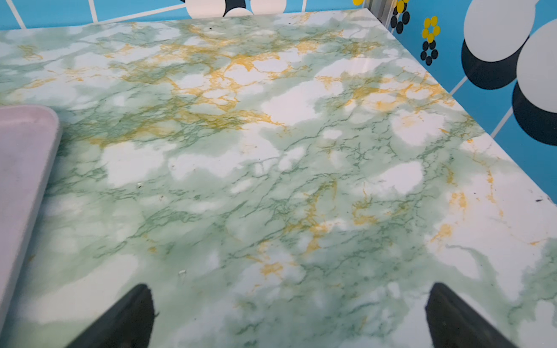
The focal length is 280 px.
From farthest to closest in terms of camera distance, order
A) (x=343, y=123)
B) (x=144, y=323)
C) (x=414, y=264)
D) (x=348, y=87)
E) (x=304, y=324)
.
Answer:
(x=348, y=87), (x=343, y=123), (x=414, y=264), (x=304, y=324), (x=144, y=323)

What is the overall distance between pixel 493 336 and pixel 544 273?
6.31 inches

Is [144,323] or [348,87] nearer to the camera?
[144,323]

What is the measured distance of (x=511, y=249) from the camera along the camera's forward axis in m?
0.195

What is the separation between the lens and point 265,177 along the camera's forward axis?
0.216 meters

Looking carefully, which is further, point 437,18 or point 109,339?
point 437,18

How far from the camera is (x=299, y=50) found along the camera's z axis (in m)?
0.329

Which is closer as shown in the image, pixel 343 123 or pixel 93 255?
pixel 93 255

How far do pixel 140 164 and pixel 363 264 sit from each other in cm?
17.0

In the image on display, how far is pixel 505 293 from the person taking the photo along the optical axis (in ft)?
0.585

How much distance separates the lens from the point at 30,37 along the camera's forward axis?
0.307 metres

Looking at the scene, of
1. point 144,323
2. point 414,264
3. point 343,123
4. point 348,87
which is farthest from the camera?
point 348,87

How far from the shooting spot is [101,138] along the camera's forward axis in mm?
226

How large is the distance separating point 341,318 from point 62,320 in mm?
144

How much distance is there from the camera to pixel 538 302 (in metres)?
0.176

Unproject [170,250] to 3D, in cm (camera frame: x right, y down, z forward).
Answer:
(-6.5, 4.2, 17.9)

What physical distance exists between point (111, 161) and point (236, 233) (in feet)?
0.360

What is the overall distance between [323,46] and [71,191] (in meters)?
0.291

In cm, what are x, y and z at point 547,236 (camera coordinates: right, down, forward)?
(18.8, 4.0, 20.2)

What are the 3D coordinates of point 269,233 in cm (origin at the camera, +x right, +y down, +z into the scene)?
(-0.5, 3.5, 19.1)

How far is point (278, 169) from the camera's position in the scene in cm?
22.1

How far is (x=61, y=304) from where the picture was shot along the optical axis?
0.157m

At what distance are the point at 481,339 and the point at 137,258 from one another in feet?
0.547
